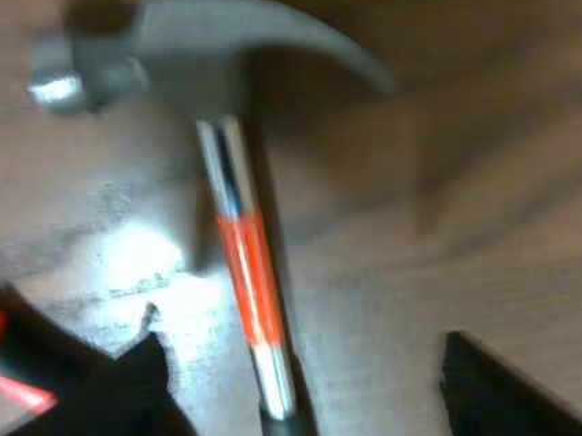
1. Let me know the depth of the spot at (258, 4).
It's 8.2 centimetres away.
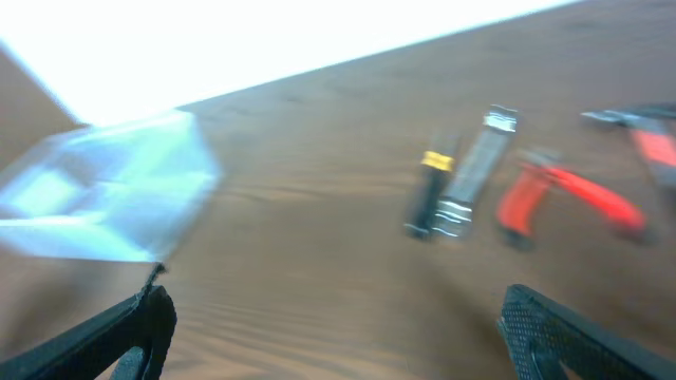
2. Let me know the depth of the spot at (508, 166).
It's 30.6 centimetres away.
